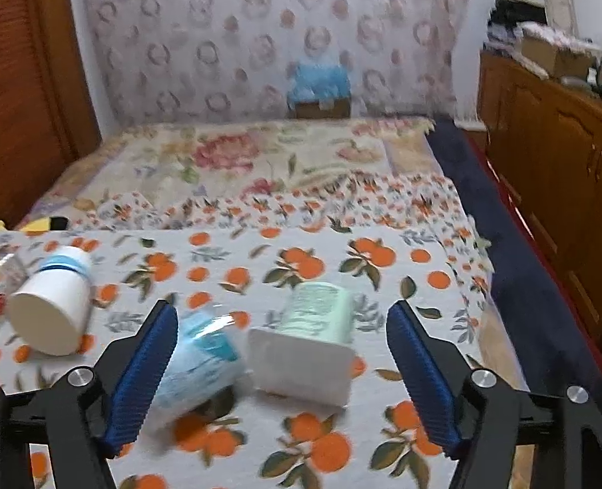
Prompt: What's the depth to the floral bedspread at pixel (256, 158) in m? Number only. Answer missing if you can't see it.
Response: 1.120

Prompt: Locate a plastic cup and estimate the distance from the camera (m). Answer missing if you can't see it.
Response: (199, 358), 0.188 m

